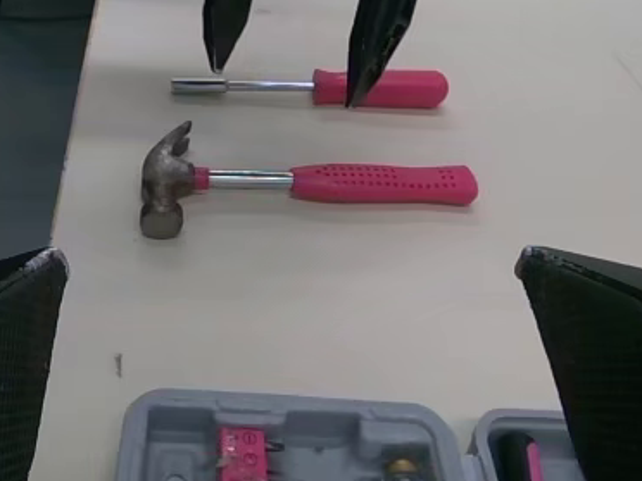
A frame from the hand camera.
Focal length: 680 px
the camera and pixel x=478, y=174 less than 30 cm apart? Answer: nope
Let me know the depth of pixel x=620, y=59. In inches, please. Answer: 20.6 in
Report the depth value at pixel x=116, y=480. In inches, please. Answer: 8.7 in
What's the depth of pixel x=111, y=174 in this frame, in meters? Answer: 0.346 m
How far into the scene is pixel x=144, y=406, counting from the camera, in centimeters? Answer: 24.0 cm
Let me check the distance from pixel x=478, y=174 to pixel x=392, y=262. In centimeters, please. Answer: 9.4 cm
